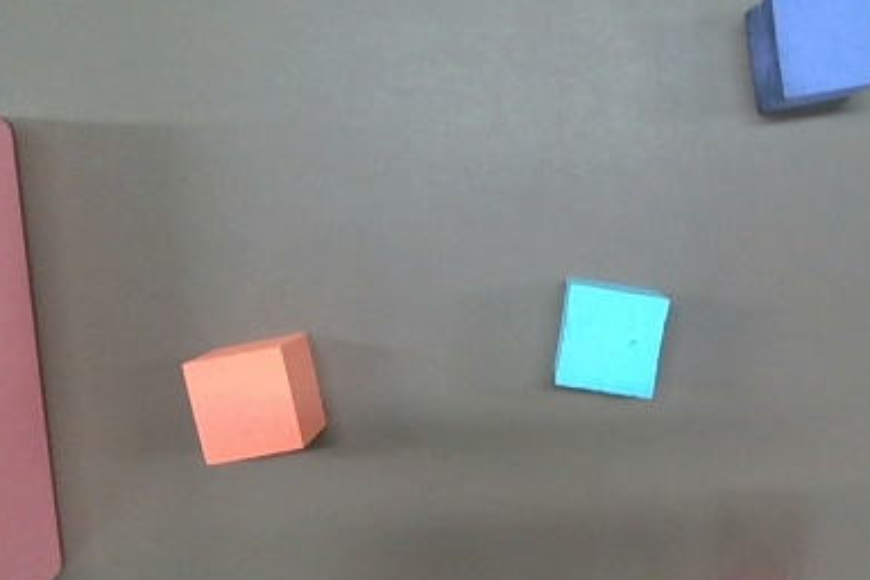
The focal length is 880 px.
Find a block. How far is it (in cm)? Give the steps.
Location: (257, 404)
Edge pixels: (194, 412), (318, 387)
Size in pixels = √((318 - 194)² + (412 - 387)²) = 126 px
Actual size ≈ 7.5 cm
Distance from the camera = focal length · actual size / size in pixels = 880 · 7.5 / 126 = 52.4 cm
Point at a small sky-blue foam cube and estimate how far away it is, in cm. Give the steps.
Location: (610, 343)
Edge pixels: (603, 393), (620, 286)
Size in pixels = √((620 - 603)² + (393 - 286)²) = 108 px
Actual size ≈ 6.3 cm
Distance from the camera = focal length · actual size / size in pixels = 880 · 6.3 / 108 = 51.3 cm
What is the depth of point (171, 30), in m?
0.528
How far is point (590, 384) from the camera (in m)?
0.513
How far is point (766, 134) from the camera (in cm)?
54.2
